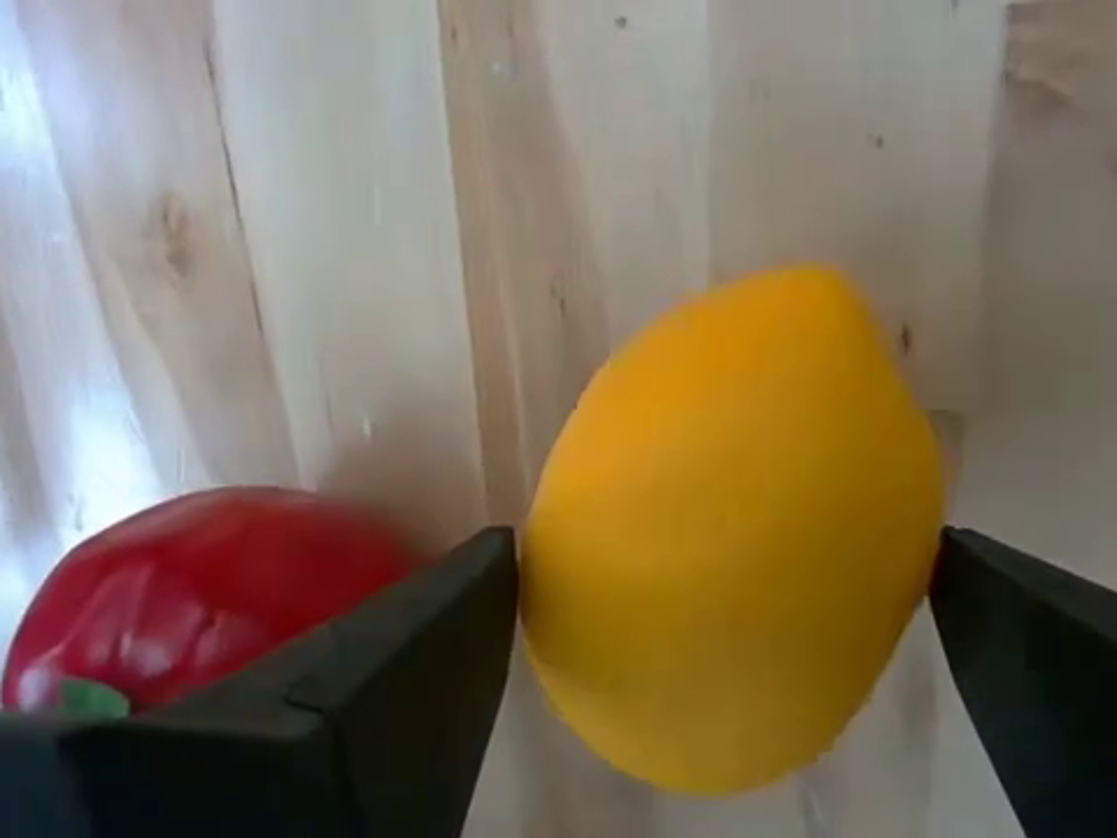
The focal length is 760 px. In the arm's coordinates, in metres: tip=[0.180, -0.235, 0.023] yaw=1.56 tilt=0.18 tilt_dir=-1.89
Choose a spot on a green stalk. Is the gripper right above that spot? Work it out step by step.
Green stalk: at (91, 697)
Going straight down, the gripper lands at: (728, 557)
Error right in the image: about -0.088 m
Error up in the image: about -0.017 m
Image right, in the arm's axes = (cos(yaw), sin(yaw)) = (cos(1.56), sin(1.56)) = (0.011, 1.000)
Image up, in the arm's axes = (-sin(yaw), cos(yaw)) = (-1.000, 0.011)
Move = error right * image right + error up * image up = -0.088 * (0.011, 1.000) + (-0.017) * (-1.000, 0.011) = (0.016, -0.088) m
New position = tip + move = (0.180, -0.235) + (0.016, -0.088) = (0.196, -0.323) m
Length of the move = sqrt(0.016^2 + (-0.088)^2) = 0.089 m
Lined up (within 0.02 m)? 0.089 >= 0.02, so no
